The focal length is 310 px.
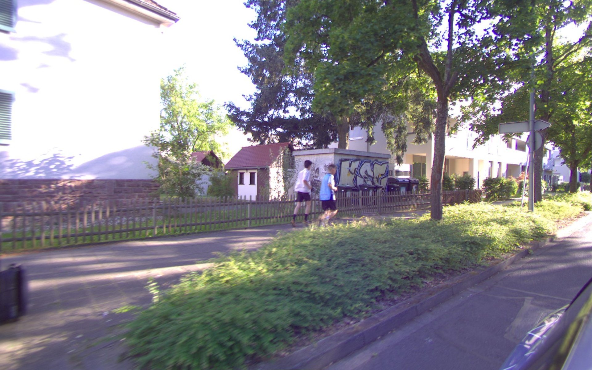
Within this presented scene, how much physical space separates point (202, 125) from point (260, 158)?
819 inches

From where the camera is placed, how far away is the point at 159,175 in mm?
10022

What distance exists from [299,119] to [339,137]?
3.34 m

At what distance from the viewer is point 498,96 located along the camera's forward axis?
7.17 m

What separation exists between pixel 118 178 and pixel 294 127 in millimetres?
15250

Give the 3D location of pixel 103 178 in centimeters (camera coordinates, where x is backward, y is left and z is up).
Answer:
(-955, 589, 9)

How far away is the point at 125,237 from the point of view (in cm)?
679

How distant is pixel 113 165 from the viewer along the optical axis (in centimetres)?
976

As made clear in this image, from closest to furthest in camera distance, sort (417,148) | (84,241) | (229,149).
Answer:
(84,241) < (417,148) < (229,149)

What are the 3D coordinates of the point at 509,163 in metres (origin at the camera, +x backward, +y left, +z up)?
(-41.70, -29.63, 2.36)

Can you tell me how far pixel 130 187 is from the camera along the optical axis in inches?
397

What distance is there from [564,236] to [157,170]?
41.8 feet

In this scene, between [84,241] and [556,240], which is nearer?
[84,241]

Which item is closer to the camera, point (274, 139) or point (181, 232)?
point (181, 232)

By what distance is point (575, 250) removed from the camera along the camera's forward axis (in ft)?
22.6

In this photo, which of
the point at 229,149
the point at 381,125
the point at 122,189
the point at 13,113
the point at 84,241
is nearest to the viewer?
the point at 84,241

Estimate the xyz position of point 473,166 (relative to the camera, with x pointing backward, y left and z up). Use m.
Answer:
(-30.40, -18.01, 1.48)

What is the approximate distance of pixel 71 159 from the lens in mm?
8934

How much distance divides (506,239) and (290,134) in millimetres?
19902

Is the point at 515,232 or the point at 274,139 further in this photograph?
the point at 274,139

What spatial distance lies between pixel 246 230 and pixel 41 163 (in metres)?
6.00

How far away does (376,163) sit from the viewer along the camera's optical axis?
17136 millimetres

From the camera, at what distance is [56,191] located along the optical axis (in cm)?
865
